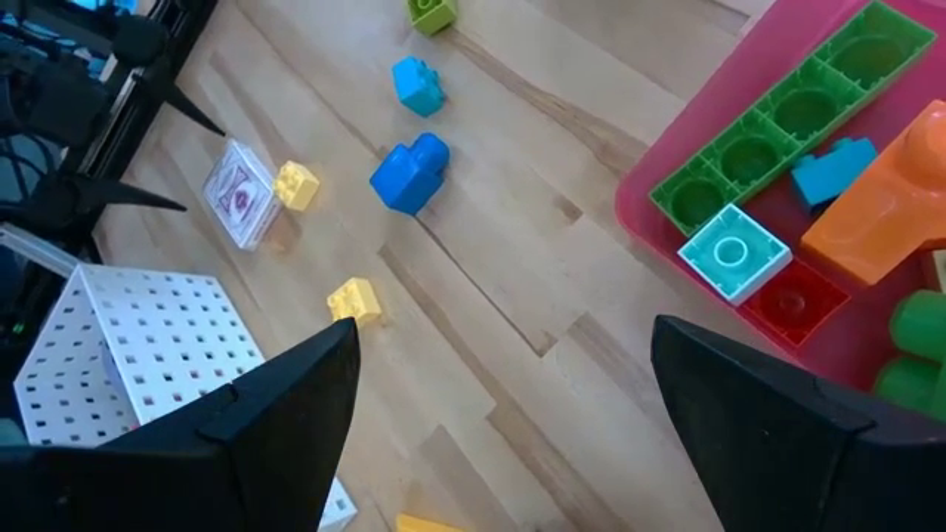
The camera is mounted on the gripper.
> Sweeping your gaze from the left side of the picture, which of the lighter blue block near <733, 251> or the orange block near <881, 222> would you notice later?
The orange block.
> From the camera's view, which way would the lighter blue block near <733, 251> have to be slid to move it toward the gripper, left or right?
Left.
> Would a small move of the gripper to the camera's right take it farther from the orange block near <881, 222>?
No.
